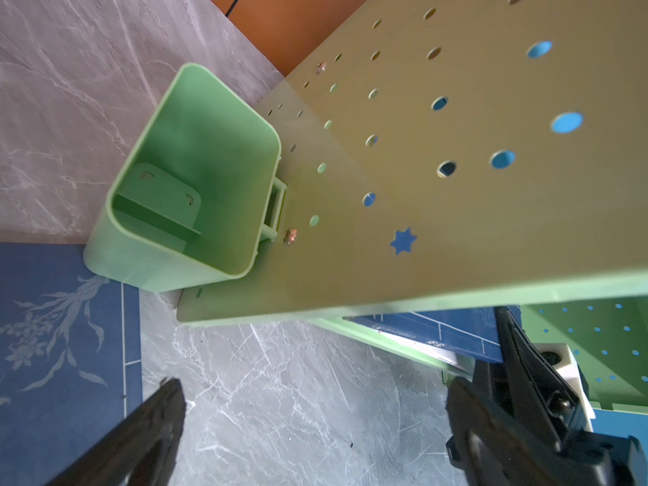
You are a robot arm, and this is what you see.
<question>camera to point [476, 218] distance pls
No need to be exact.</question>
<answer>76 mm</answer>
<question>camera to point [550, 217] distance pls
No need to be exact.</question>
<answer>65 mm</answer>
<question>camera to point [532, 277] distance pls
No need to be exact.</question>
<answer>64 mm</answer>
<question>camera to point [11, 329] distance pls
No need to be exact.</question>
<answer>132 mm</answer>
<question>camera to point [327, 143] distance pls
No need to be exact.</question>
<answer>146 mm</answer>
